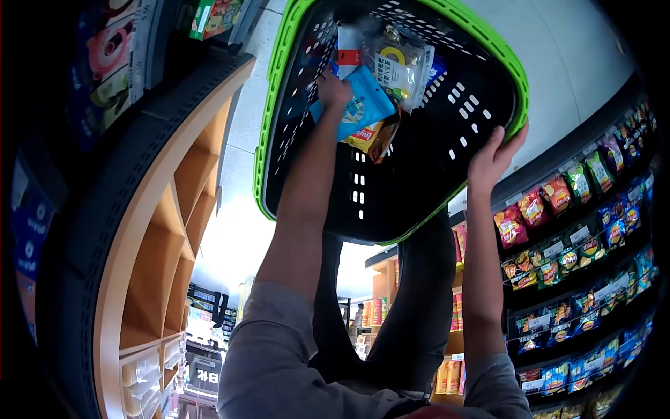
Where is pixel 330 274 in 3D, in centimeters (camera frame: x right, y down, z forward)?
(-2.1, 14.3, 52.1)

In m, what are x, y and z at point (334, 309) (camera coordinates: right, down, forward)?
(-0.010, 0.232, 0.506)

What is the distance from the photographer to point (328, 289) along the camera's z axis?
506 mm

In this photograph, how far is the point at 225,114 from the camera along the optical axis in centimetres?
58.7

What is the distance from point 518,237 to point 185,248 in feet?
4.73

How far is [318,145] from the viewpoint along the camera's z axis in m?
0.33

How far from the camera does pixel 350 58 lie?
43.1 cm

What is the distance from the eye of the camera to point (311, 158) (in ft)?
1.05

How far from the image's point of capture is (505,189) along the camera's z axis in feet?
2.75

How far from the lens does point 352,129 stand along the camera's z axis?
56.5 cm

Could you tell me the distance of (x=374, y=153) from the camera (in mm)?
598

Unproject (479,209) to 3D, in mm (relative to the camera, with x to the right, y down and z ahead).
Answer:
(226, -12, 292)

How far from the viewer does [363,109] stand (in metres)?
0.51
